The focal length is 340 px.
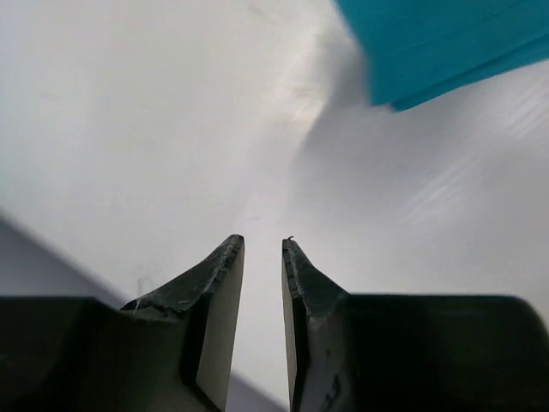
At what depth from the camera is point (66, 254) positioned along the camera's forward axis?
324mm

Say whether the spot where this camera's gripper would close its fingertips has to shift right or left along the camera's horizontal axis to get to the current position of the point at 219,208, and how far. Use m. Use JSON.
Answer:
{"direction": "left", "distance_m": 0.036}

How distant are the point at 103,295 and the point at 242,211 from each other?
207mm

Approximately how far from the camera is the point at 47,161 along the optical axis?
267 millimetres

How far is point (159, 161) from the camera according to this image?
9.22 inches

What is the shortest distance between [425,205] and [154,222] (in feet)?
0.64

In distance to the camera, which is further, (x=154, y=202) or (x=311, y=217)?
(x=154, y=202)

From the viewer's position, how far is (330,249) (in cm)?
22.7

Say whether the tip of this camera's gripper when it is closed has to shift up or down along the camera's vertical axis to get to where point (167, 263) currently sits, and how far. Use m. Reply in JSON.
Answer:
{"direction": "down", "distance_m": 0.028}

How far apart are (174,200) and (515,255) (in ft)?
0.73

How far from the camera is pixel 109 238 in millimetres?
291

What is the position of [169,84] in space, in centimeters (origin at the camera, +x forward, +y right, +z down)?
(20.3, -6.6, -7.6)

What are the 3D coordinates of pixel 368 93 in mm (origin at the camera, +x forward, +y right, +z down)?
(172, 46, -60)

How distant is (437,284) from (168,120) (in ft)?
0.66

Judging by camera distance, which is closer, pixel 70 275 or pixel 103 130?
pixel 103 130

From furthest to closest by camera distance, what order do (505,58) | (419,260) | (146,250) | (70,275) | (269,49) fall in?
(70,275) > (146,250) > (419,260) > (269,49) > (505,58)

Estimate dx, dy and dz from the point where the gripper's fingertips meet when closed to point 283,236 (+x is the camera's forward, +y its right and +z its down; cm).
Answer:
(8.4, 1.0, 0.2)

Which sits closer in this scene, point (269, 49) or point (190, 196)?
point (269, 49)

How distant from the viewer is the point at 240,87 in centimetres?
19.0

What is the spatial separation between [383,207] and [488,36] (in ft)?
0.32

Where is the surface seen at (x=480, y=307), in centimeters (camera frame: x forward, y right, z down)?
(3.4, 2.0, 1.0)

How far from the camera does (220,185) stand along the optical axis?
229 millimetres

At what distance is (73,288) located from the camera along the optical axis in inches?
13.55

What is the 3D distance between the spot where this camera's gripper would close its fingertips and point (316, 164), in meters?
0.07

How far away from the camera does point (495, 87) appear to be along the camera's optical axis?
0.15 m

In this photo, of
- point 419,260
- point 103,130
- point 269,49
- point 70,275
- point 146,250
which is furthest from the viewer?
point 70,275

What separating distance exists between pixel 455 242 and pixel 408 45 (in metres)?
0.11
